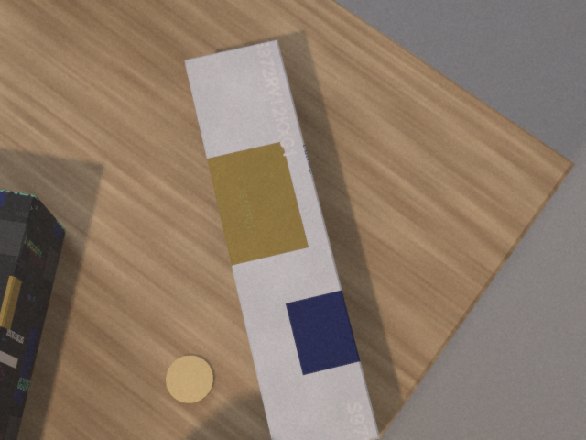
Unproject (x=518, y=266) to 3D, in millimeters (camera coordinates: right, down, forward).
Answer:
(288, 59, 1281)

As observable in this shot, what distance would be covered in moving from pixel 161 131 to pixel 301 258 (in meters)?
0.105

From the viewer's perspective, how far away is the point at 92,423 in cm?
45.3

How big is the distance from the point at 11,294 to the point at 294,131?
140 millimetres

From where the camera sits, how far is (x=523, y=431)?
1228 mm

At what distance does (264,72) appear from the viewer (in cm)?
45.6

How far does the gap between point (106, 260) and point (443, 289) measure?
158mm

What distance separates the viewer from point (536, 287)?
1274mm

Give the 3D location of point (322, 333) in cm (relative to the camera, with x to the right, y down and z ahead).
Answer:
(1.3, 4.8, 42.5)

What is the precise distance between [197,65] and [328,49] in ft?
0.250

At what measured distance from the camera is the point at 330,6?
1.659 feet

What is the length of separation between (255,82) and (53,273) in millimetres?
128

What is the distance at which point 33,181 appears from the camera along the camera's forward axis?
48.1 centimetres

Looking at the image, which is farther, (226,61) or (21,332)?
(226,61)

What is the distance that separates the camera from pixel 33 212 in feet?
1.372

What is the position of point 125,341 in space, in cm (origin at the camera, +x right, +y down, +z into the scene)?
(-7.7, 5.6, 46.2)

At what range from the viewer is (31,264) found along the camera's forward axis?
1.403ft

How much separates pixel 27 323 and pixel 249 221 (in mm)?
106

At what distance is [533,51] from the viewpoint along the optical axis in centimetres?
135.7

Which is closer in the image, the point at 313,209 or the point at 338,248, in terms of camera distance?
the point at 313,209

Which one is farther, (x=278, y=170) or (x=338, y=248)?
(x=338, y=248)
